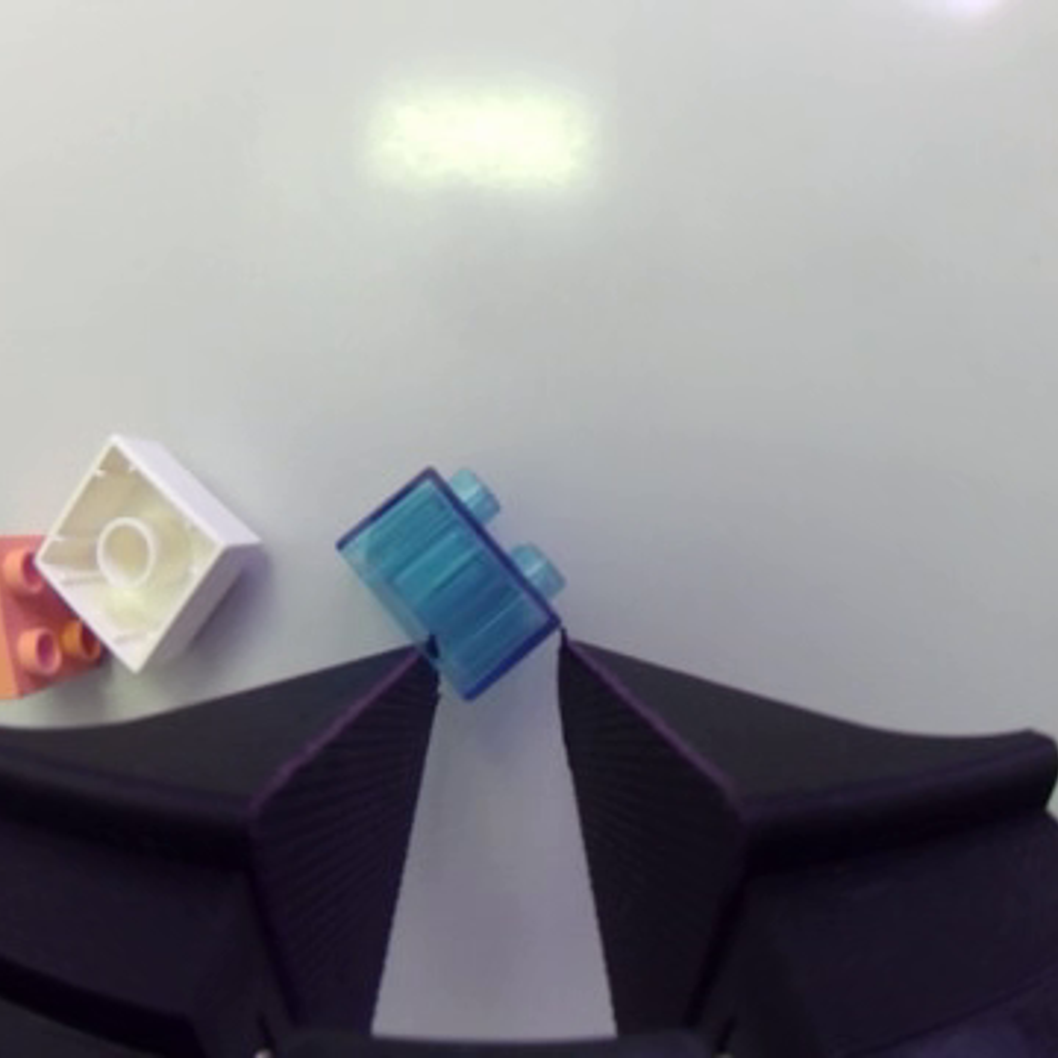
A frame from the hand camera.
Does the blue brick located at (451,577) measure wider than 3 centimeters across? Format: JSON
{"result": false}
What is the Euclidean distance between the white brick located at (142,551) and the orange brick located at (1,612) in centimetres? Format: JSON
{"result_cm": 3.2}
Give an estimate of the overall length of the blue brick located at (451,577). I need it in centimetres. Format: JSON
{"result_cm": 3.1}
